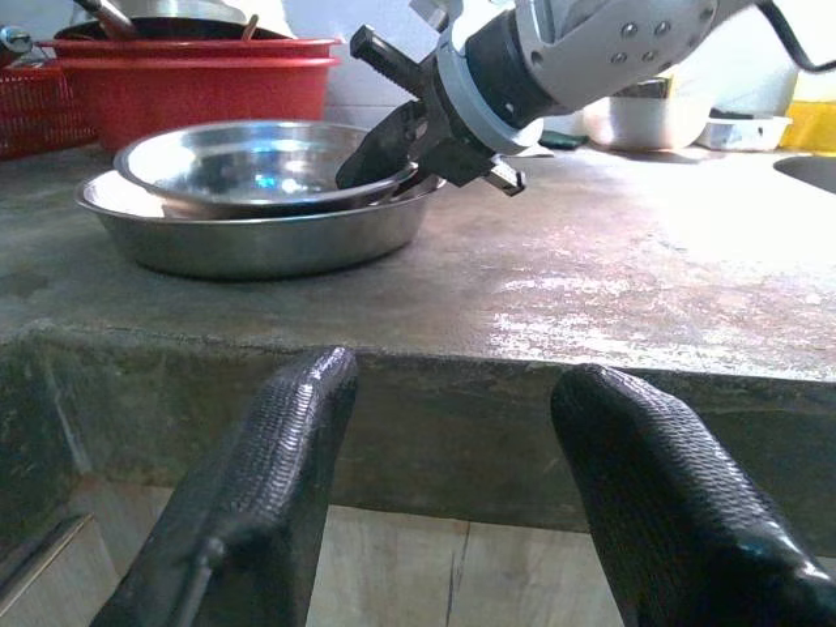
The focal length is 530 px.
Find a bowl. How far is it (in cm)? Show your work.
Location: (619, 123)
Edge pixels: (584, 124), (706, 122)
Apparent span = √((706 − 584)² + (124 − 122)²) = 122 px
Real span ≈ 12.3 cm
Distance = focal length × real span / apparent span = 530 × 12.3 / 122 = 53.4 cm
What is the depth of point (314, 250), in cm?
22.4
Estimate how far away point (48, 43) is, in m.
0.42
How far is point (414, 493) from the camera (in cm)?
20.3
